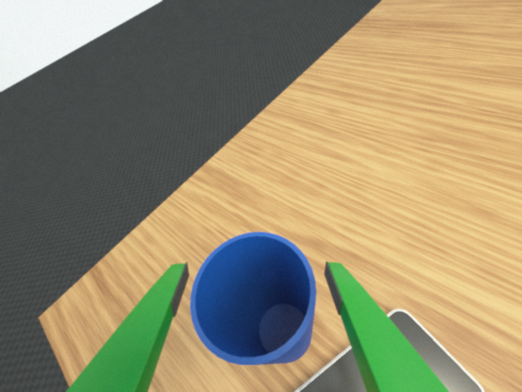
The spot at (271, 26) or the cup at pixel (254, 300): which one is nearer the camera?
the cup at pixel (254, 300)

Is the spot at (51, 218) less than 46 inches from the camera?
no

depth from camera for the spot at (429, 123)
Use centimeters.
33.3 centimeters

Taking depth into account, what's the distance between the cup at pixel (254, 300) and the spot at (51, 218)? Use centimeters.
180.3 centimeters

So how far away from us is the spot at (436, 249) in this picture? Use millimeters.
239 millimeters

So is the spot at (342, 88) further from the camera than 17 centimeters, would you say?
yes

